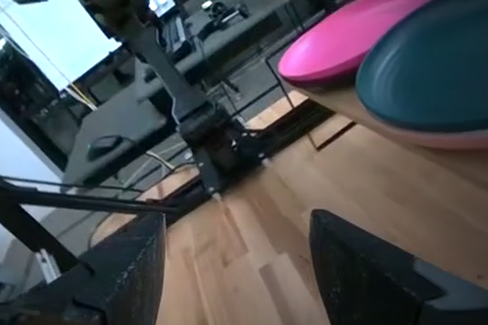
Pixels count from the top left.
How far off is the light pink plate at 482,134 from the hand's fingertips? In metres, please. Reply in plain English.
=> Distance from the fingertips to the light pink plate at 482,134: 0.222 metres.
